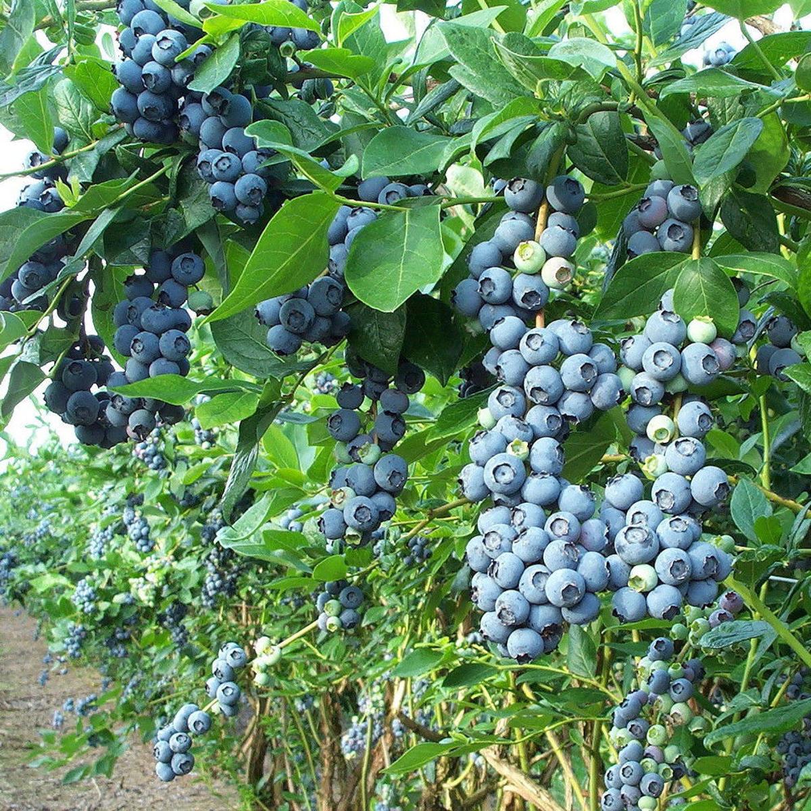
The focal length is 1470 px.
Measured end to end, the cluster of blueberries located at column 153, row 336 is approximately 8.1 cm.
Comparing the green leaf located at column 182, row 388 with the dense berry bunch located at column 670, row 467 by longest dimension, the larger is the dense berry bunch.
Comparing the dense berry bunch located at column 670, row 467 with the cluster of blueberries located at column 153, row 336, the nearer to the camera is the dense berry bunch.
